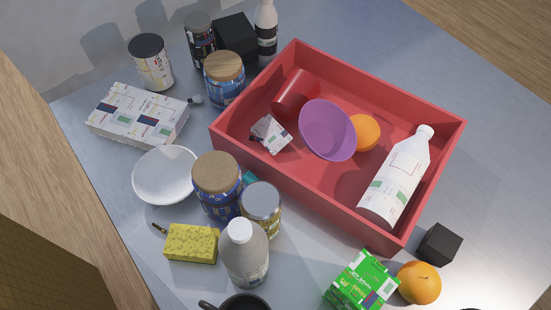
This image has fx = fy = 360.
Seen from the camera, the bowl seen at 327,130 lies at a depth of 688mm.
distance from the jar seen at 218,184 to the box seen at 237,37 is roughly 390mm
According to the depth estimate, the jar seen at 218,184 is 545mm from the camera.
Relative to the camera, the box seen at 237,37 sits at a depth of 787mm.
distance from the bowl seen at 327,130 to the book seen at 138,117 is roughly 387mm
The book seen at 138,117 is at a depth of 732mm.
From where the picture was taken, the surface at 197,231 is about 607mm away.
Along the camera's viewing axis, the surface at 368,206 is 591mm out.
